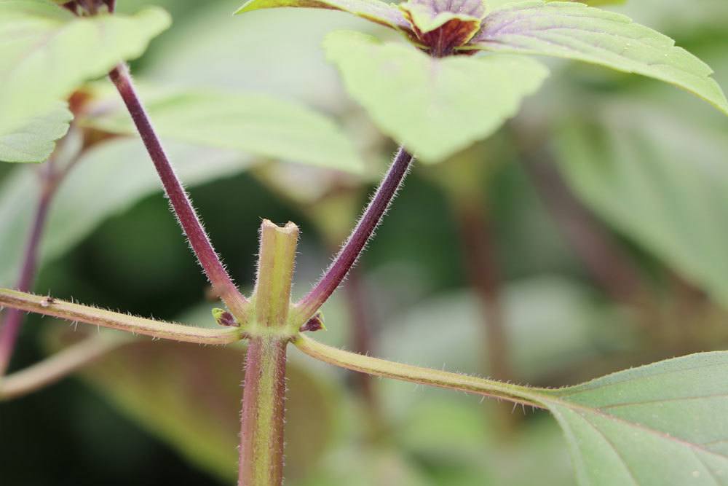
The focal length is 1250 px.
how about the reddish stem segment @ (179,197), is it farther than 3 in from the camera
yep

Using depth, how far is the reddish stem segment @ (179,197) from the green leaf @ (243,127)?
It's about 4.8 cm.

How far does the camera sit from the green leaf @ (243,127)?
Looks like 18.1 cm.

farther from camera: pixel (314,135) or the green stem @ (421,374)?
The more distant is pixel (314,135).

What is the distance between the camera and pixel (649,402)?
It's 13.2 cm away.

